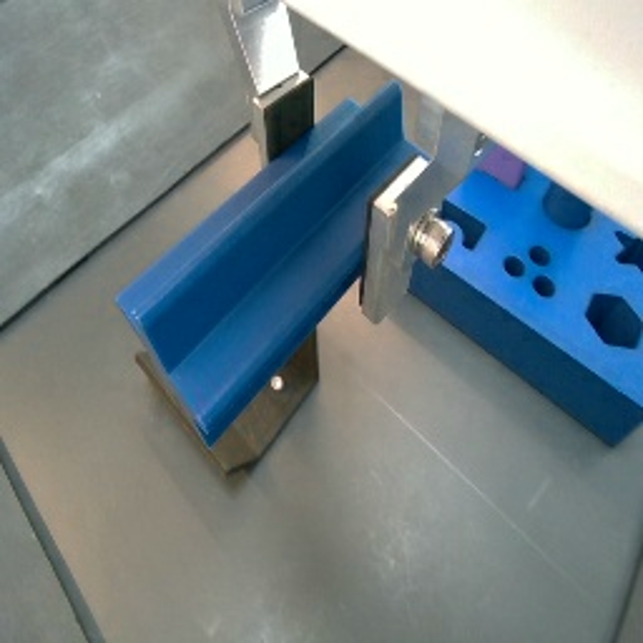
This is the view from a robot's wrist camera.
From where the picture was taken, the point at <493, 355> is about 359 mm away.
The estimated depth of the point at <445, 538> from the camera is 295 mm.
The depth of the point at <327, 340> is 377 mm.
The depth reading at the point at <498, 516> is 300 mm.
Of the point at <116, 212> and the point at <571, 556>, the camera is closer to the point at <571, 556>.
